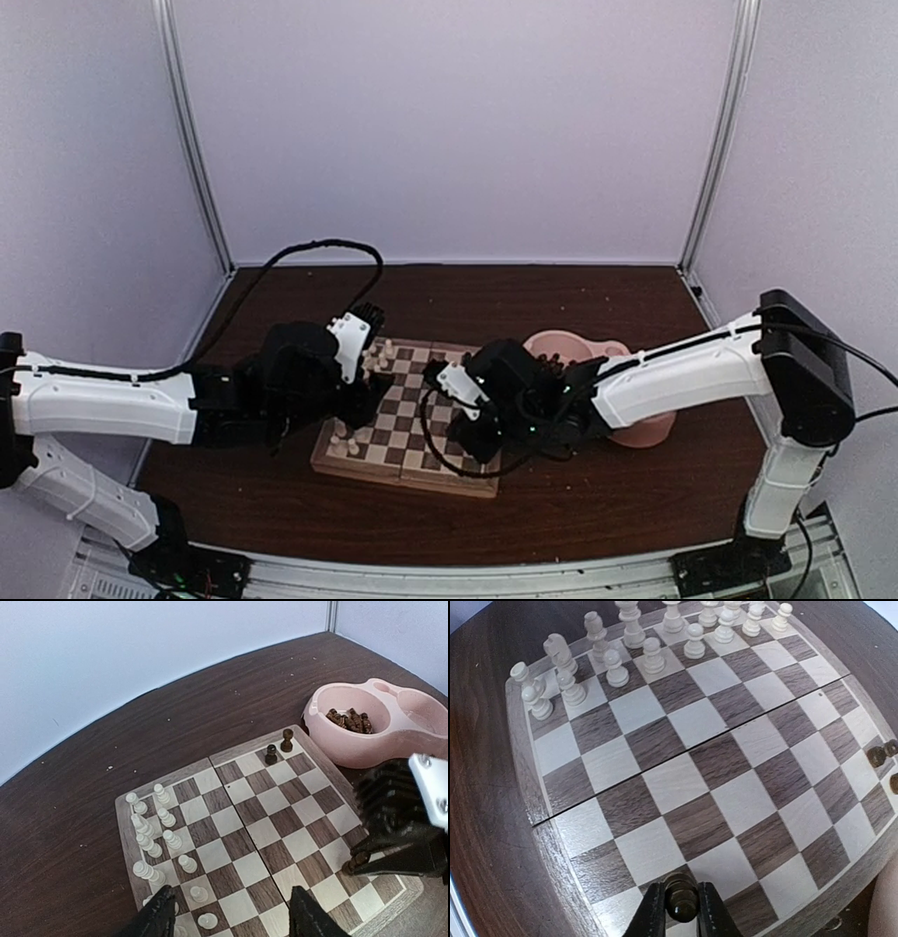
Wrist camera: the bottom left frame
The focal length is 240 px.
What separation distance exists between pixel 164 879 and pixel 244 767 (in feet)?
0.549

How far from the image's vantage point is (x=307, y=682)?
1.483 feet

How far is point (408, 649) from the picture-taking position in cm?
48.0

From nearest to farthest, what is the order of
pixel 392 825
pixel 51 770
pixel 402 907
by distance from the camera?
pixel 392 825 < pixel 402 907 < pixel 51 770

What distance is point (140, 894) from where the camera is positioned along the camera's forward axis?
219 millimetres

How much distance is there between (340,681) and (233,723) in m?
0.268

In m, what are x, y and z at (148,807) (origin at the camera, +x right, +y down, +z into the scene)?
(-0.104, 0.039, 0.283)

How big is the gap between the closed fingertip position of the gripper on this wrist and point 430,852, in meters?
0.131

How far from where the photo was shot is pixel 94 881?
0.252 m

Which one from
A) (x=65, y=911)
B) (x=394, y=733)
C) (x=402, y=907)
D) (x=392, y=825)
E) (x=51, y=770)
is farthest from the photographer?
(x=51, y=770)

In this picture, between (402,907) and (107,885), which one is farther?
(107,885)

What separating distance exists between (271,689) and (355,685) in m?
0.165

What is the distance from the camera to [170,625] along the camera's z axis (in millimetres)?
441

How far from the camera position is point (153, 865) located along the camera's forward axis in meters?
0.238

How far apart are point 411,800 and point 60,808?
44.7 centimetres

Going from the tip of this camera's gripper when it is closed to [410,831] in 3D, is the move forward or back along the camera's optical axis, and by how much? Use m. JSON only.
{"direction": "back", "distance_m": 0.019}

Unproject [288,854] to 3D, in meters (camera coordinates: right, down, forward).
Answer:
(0.060, 0.081, 0.229)

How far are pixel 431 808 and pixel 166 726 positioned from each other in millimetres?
407

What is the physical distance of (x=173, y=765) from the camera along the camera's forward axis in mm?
353

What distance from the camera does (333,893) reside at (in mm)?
198

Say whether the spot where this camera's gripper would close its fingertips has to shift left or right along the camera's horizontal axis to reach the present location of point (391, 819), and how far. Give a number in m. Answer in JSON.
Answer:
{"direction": "right", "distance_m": 0.065}

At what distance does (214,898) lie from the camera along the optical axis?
0.211 metres

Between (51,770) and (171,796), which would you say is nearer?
(171,796)

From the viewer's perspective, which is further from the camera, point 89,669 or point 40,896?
point 89,669

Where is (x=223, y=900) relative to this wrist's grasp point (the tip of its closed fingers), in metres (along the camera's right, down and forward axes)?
(-0.008, 0.069, 0.116)

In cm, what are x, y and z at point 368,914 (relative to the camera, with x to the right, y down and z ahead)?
(13.7, 13.6, 17.8)

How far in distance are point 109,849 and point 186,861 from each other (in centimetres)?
13.9
